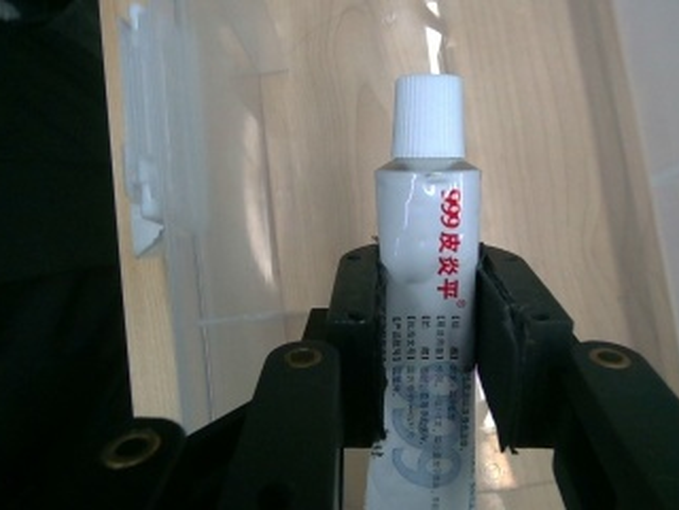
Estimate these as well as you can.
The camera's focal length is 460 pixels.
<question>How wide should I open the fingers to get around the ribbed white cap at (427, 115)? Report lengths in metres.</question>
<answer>0.014 m or so.</answer>
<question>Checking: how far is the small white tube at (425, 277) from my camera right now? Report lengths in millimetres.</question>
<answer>Depth: 91 mm.</answer>
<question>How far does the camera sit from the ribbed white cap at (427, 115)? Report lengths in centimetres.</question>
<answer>Depth: 9.4 cm.</answer>
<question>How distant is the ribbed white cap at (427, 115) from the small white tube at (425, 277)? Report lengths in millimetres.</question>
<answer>Approximately 33 mm.</answer>
